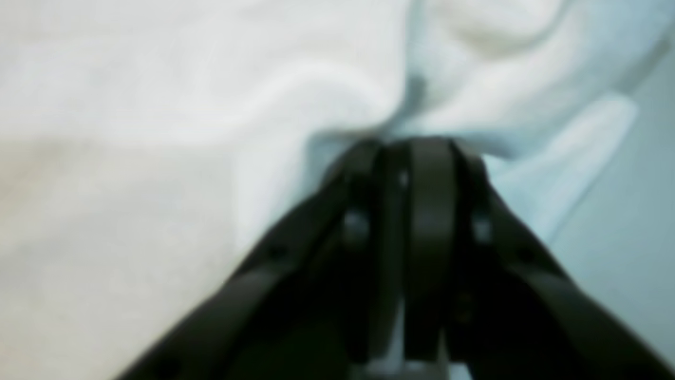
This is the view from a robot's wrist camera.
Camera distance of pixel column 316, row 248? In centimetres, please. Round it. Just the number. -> 9
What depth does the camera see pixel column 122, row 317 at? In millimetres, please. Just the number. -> 140
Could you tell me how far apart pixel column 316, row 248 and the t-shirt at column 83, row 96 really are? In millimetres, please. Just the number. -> 82
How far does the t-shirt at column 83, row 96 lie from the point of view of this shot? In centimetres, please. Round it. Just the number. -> 14
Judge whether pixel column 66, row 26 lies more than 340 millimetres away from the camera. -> no
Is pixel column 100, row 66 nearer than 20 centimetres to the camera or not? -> yes
